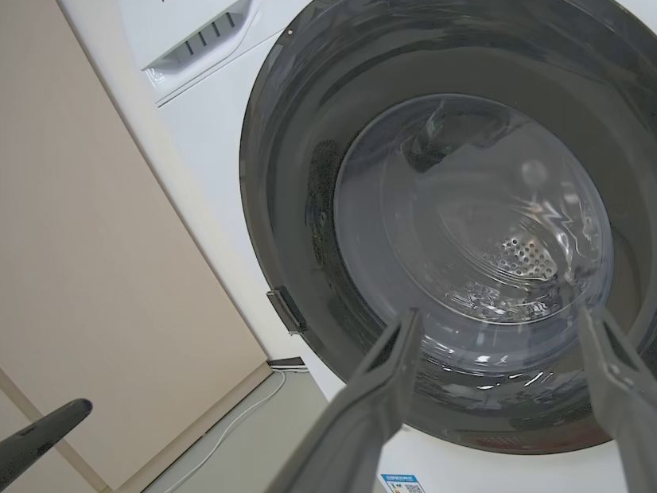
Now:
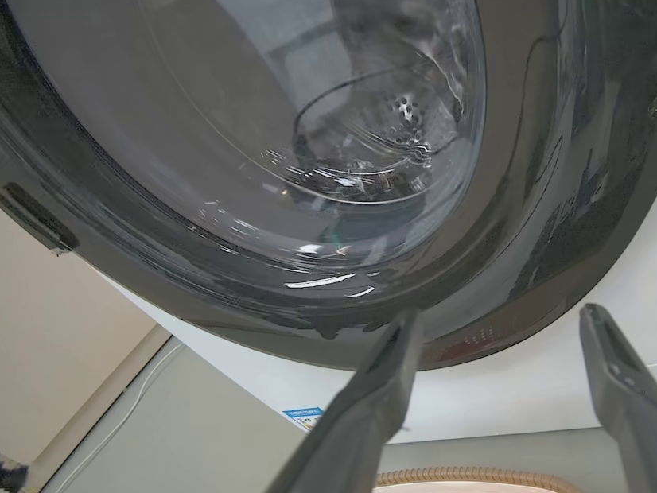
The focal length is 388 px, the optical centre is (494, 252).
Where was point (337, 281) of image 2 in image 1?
[470, 371]
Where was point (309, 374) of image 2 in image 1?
[414, 442]
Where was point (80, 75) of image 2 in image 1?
[348, 221]
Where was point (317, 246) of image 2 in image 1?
[460, 344]
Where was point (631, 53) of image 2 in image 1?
out of view
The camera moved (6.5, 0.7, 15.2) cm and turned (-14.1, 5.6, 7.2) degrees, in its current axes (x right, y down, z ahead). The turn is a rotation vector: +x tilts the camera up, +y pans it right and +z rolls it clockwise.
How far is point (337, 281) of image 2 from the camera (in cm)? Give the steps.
Match in image 1: (470, 371)
Lens distortion: small
Corrected for the turn = (470, 371) rotated by (14.1, -5.6, -7.2) degrees = (442, 277)
Shift in x = 442 - 337 = 105 px
Pixels from centre = 442 - 494 = -52 px
Depth = (focal length * move right - pixels from centre * move ahead) / shift = (388 * 6.5 - (-52) * 15.2) / 105 = (2522 - (-790.4)) / 105 = 3312.4 / 105 = 31.5 cm
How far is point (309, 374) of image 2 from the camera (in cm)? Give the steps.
Match in image 1: (414, 442)
Lens distortion: small
Corrected for the turn = (414, 442) rotated by (14.1, -5.6, -7.2) degrees = (400, 347)
Shift in x = 400 - 309 = 91 px
Pixels from centre = 400 - 494 = -94 px
Depth = (focal length * move right - pixels from centre * move ahead) / shift = (388 * 6.5 - (-94) * 15.2) / 91 = (2522 - (-1428.8)) / 91 = 3950.8 / 91 = 43.4 cm
